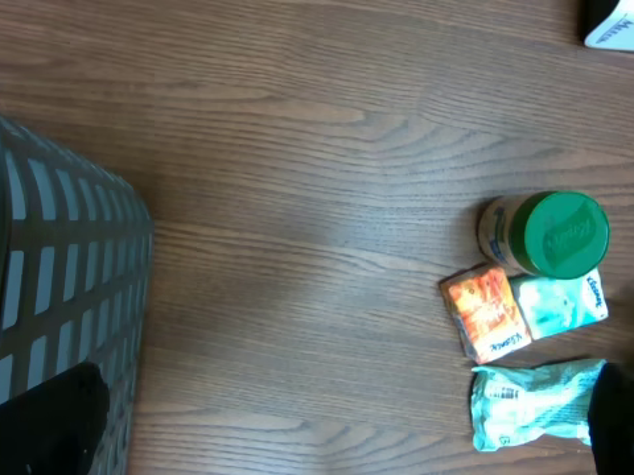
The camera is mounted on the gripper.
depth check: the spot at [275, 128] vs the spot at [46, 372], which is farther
It would be the spot at [275, 128].
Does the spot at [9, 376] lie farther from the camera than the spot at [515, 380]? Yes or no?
no
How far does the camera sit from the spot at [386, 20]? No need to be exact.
About 0.38 m from the camera.
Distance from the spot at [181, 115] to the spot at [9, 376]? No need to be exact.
Just about 0.27 m.
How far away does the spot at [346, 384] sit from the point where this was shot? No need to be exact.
I'd say 0.39 m.
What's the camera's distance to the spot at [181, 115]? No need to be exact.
It's 0.37 m away.
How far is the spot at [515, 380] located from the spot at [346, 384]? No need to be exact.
~0.15 m
